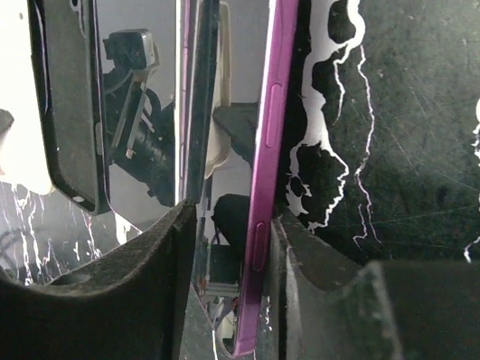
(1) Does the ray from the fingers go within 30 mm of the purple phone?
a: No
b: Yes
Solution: a
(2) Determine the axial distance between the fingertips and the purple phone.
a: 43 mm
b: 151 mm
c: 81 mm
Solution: a
